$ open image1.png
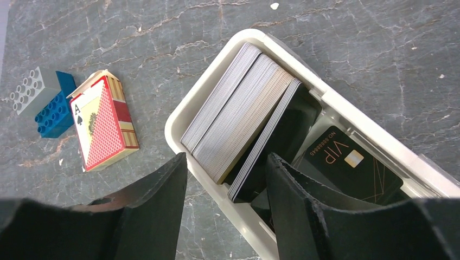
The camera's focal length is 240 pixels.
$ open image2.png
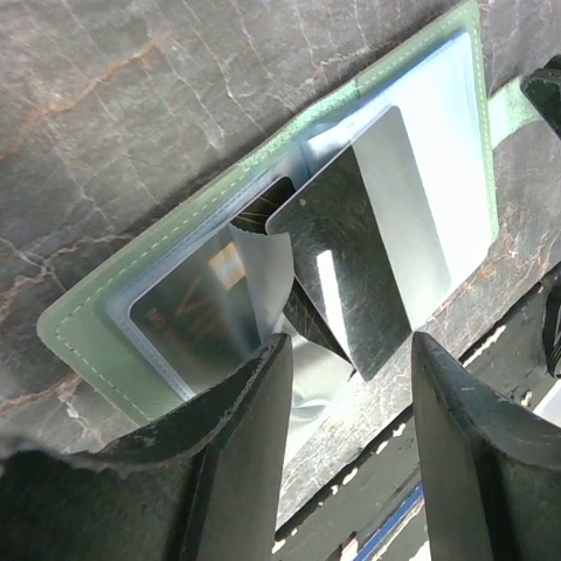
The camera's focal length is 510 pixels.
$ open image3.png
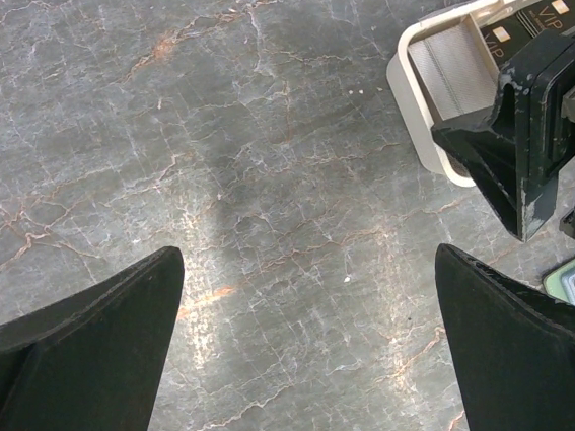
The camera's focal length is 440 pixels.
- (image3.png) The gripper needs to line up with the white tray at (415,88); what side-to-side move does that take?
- right 6.7 centimeters
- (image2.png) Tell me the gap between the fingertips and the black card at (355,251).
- 3.0 centimeters
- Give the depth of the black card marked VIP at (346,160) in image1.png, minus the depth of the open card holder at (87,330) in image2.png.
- 4.7 centimeters
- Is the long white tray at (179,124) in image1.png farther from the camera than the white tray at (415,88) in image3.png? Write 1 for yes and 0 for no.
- 0
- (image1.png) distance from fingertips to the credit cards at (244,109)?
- 3.3 centimeters
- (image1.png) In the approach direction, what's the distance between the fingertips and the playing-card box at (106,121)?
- 8.7 centimeters
